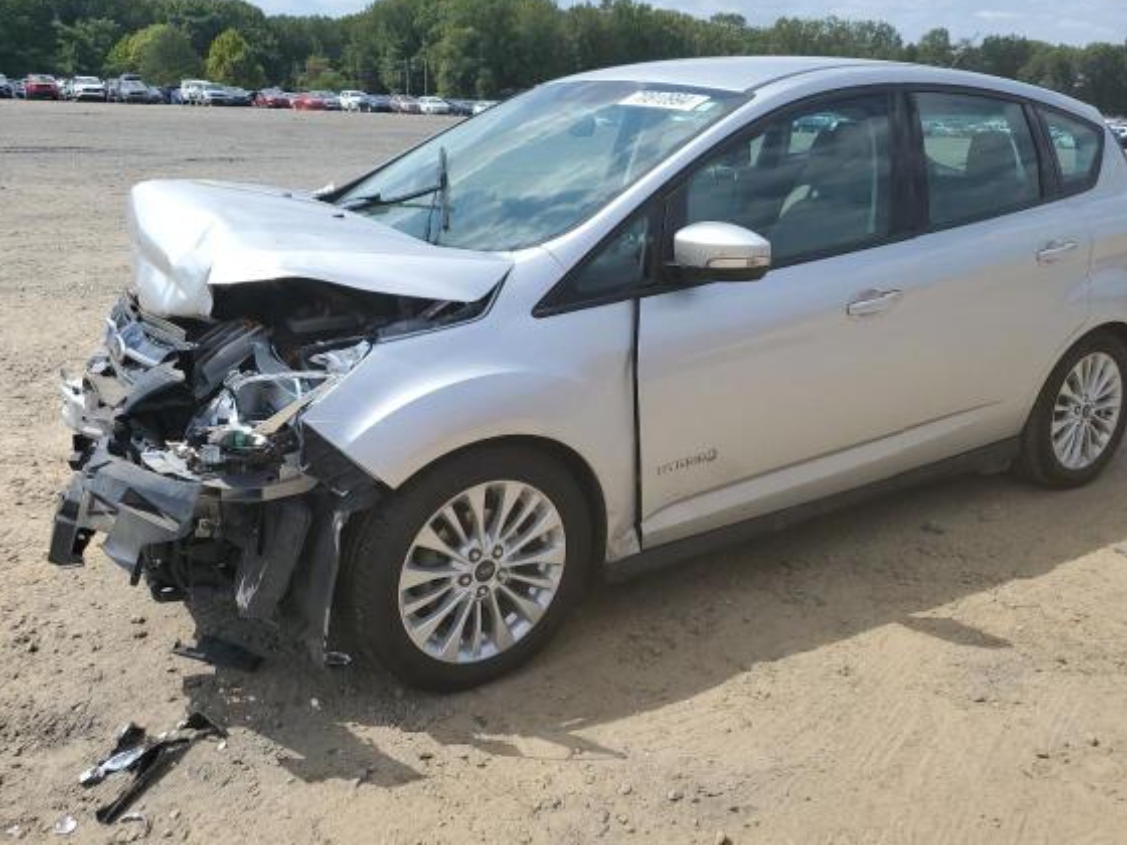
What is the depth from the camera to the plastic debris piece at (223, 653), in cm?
364.0
